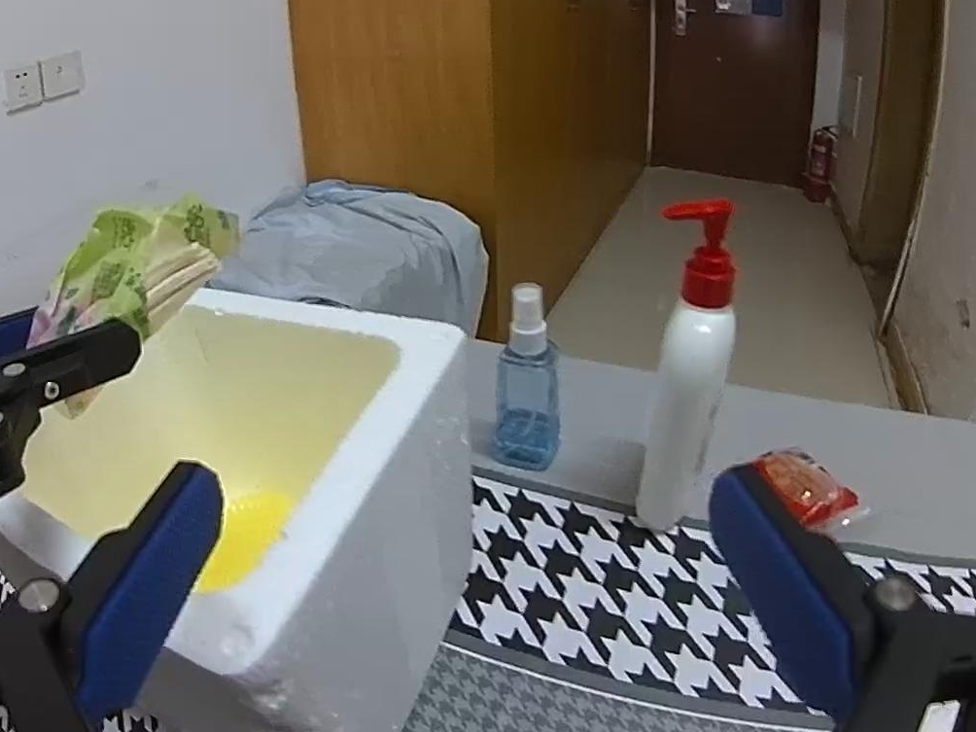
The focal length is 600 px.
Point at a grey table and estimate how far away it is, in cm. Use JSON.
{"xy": [950, 462], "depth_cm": 33.9}
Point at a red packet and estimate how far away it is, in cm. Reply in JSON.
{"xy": [804, 487], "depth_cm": 32.0}
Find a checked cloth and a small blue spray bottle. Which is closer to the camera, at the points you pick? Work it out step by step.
Checked cloth: pixel (610, 617), depth ≈ 28.4 cm
Small blue spray bottle: pixel (526, 402), depth ≈ 37.8 cm
Compare the depths: 28.4 < 37.8
Answer: checked cloth
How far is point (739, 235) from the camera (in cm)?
265.4
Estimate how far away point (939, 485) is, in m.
0.32
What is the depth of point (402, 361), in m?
0.23
